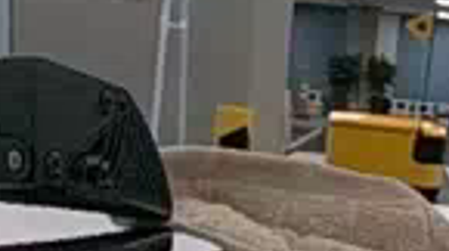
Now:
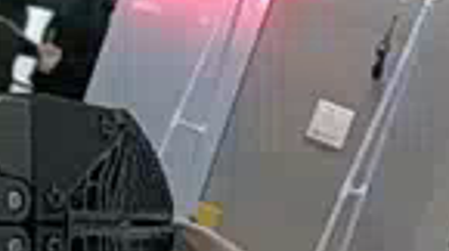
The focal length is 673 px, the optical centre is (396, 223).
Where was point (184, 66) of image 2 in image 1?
out of view
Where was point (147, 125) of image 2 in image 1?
out of view
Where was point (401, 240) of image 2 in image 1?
[237, 69]
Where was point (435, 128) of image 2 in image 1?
out of view
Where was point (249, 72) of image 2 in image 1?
out of view
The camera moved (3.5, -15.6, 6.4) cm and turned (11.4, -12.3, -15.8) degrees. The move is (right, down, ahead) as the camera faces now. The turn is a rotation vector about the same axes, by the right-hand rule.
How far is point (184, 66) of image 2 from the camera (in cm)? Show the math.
Same point in image 1: out of view, so can't triangulate
Estimated depth ≈ 221.0 cm
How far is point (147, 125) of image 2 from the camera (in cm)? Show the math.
Same point in image 1: out of view, so can't triangulate
Estimated depth ≈ 222.0 cm
